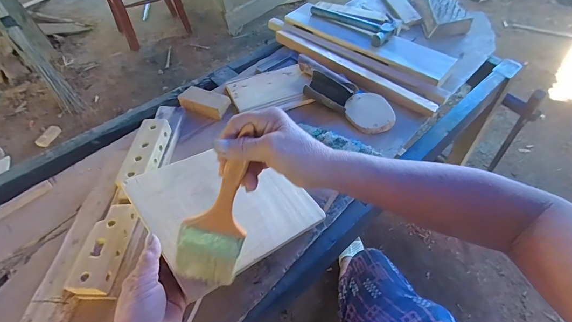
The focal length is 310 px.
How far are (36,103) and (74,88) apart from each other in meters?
0.204

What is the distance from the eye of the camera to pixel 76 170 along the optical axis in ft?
1.936

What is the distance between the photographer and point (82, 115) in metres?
1.789

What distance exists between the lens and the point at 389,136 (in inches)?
23.21

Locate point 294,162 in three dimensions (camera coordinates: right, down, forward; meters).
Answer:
(0.009, 0.000, 0.293)

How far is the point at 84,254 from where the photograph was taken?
0.440 metres

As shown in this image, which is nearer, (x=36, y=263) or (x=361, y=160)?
(x=361, y=160)

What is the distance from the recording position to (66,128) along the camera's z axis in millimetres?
1733

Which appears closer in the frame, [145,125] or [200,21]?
[145,125]

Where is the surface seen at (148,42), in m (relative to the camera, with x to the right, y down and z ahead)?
(-1.080, -0.949, 2.514)

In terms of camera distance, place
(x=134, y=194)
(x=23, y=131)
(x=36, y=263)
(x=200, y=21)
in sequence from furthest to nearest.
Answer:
(x=200, y=21) > (x=23, y=131) > (x=36, y=263) > (x=134, y=194)

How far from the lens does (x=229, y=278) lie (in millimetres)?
375

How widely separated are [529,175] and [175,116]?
155.0 centimetres

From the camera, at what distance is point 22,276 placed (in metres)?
0.485

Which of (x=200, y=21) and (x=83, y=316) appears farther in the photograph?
(x=200, y=21)

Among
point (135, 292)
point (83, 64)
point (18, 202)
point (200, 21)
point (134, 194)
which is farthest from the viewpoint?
point (200, 21)

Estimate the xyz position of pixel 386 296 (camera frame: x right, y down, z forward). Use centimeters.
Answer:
(18.6, 24.5, 55.5)

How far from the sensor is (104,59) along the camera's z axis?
7.161 feet

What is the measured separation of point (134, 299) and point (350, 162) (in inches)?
10.26

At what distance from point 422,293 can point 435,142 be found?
0.763m

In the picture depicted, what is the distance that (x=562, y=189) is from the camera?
1.337 m

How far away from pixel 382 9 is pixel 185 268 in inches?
35.94

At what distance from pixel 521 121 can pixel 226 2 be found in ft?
6.308
